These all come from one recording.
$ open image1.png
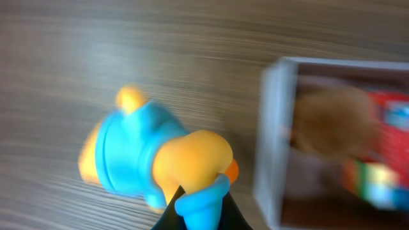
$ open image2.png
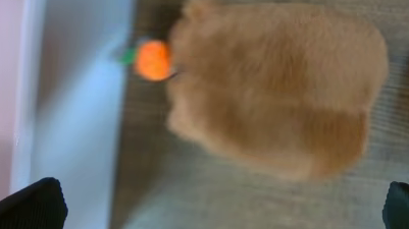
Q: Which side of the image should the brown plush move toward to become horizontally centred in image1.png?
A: left
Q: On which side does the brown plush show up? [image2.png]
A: right
